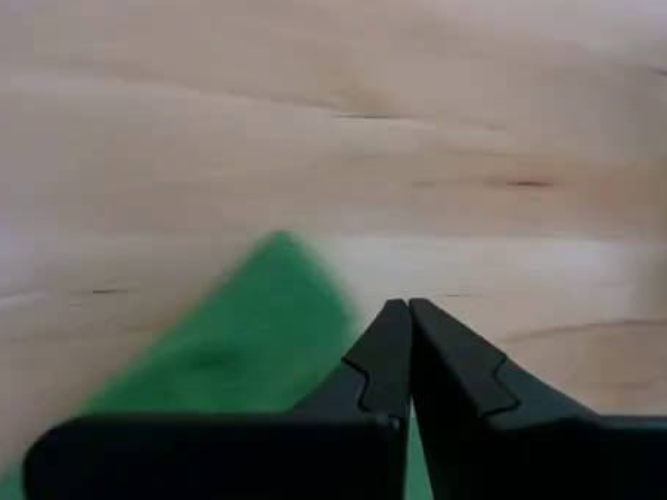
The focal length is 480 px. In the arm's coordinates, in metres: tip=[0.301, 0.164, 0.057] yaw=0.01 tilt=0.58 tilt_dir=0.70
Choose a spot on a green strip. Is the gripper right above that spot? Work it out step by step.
Green strip: at (232, 353)
Going straight down, the gripper lands at: (310, 294)
Error right in the picture ~ -0.027 m
Error up in the picture ~ -0.019 m
Picture right, in the arm's axes = (cos(yaw), sin(yaw)) = (cos(0.01), sin(0.01)) = (1.000, 0.010)
Picture up, in the arm's axes = (-sin(yaw), cos(yaw)) = (-0.010, 1.000)
Move = error right * picture right + error up * picture up = -0.027 * (1.000, 0.010) + (-0.019) * (-0.010, 1.000) = (-0.027, -0.019) m
New position = tip + move = (0.301, 0.164) + (-0.027, -0.019) = (0.274, 0.145) m
Length of the move = sqrt((-0.027)**2 + (-0.019)**2) = 0.033 m
Lined up (within 0.02 m)? 0.033 >= 0.02, so no
